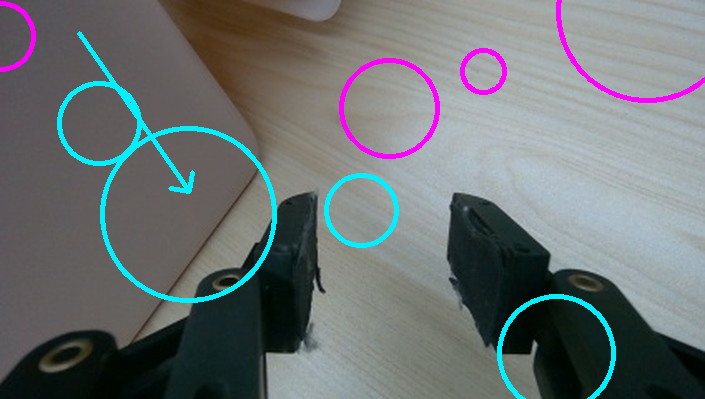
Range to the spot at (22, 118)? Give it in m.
0.101 metres

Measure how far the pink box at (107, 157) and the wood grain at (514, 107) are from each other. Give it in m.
0.172 metres

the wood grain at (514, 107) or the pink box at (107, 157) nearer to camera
the pink box

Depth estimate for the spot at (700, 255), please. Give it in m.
0.134 metres

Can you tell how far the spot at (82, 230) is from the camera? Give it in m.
0.125 metres

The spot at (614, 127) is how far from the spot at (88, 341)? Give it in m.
0.197 metres

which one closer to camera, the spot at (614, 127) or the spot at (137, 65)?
the spot at (137, 65)

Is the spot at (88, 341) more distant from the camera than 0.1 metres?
no

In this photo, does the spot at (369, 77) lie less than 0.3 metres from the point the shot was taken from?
yes

